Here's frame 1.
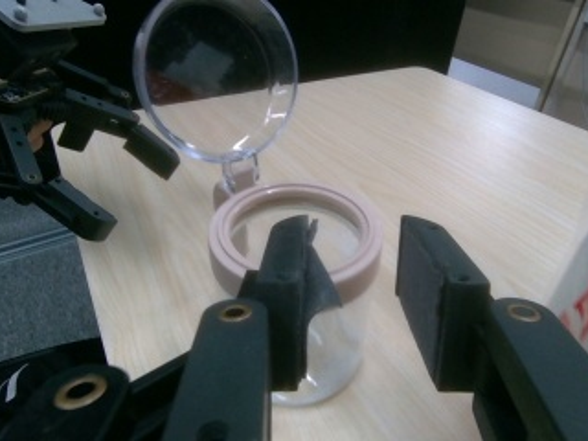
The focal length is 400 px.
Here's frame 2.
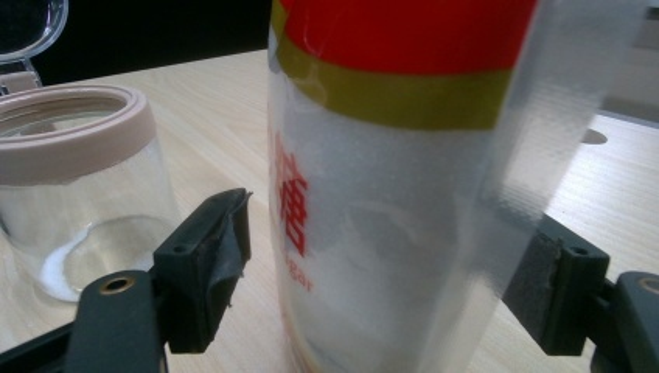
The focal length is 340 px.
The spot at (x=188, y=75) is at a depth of 520 mm.
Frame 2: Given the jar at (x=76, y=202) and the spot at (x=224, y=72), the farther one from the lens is the spot at (x=224, y=72).
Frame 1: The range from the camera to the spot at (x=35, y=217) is 1350 mm.
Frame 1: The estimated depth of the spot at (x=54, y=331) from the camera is 992 mm.
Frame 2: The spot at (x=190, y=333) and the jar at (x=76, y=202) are 116 mm apart.
